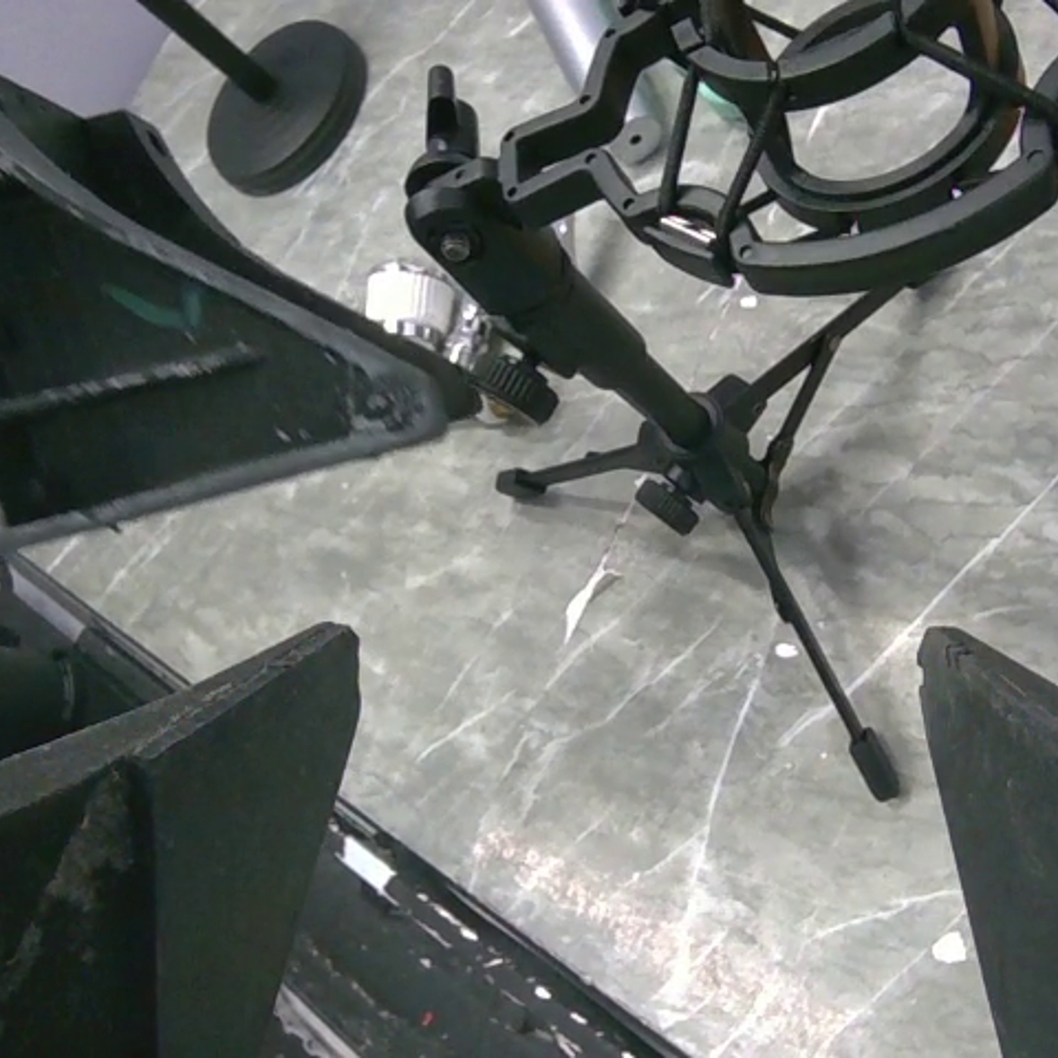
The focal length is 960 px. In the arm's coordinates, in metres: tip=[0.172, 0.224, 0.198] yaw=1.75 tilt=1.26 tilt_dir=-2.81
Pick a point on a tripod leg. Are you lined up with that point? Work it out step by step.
Tripod leg: at (821, 673)
Spot straight below the gripper: (909, 765)
Gap right in the picture ≈ -0.023 m
Gap up in the picture ≈ 0.030 m
Picture right, in the arm's axes = (cos(yaw), sin(yaw)) = (cos(1.75), sin(1.75)) = (-0.178, 0.984)
Picture up, in the arm's axes = (-sin(yaw), cos(yaw)) = (-0.984, -0.178)
Move = gap right * picture right + gap up * picture up = -0.023 * (-0.178, 0.984) + 0.030 * (-0.984, -0.178) = (-0.025, -0.028) m
Goal = tip + move = (0.172, 0.224) + (-0.025, -0.028) = (0.147, 0.196) m
Distance to move = sqrt((-0.025)^2 + (-0.028)^2) = 0.038 m
Lined up (within 0.02 m)? 0.038 >= 0.02, so no
